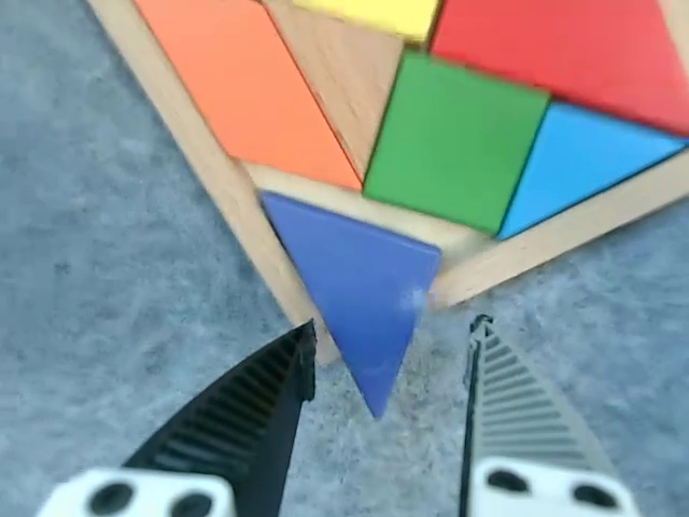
(1) Is the spot at 661,17 more remote from the camera than the grey-felted counter near 96,269?
Solution: No.
(2) Is the tray near 231,189 more remote from the camera than the spot at 42,388?
Solution: No.
(3) Is the spot at 37,218 more remote from the camera than the spot at 624,55?
Solution: Yes.
(4) Is the spot at 463,232 more remote from the camera than the spot at 153,401?
Solution: No.
